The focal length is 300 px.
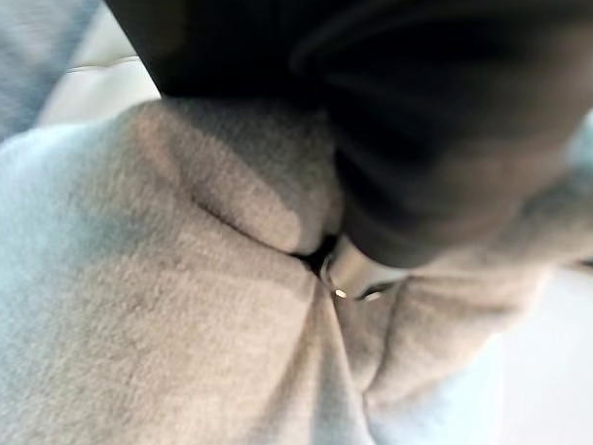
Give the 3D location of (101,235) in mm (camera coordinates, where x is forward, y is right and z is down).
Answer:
(80, -50, 3)

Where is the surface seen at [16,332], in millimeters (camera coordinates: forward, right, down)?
(75, -68, 27)

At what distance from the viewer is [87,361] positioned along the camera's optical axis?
0.240 ft

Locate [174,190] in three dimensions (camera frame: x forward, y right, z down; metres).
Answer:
(0.081, -0.032, -0.008)

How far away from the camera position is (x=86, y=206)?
8.1 cm

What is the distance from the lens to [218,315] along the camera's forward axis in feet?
0.258

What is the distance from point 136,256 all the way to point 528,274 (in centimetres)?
9.9

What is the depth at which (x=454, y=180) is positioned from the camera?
0.060 meters

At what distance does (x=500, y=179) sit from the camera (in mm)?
60

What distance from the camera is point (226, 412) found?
0.079 meters

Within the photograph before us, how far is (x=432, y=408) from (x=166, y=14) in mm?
133

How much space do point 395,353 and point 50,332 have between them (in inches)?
3.71

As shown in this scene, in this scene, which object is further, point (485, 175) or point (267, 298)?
point (267, 298)

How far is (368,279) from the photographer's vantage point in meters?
0.089

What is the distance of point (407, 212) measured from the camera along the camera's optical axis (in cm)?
6.8

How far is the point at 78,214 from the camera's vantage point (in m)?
0.081

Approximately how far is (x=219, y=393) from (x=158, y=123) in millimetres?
72

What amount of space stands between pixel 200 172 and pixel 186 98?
0.79 inches

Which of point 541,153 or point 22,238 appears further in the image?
point 22,238

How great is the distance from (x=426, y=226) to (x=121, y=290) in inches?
2.99
